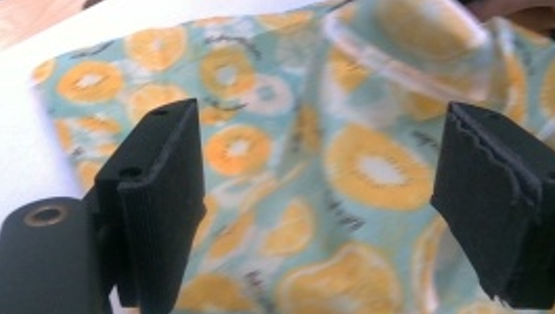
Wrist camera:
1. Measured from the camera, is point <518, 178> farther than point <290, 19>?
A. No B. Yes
A. No
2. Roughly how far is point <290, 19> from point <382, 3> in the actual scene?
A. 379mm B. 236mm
B. 236mm
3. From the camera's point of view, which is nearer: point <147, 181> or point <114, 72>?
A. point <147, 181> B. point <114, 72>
A. point <147, 181>
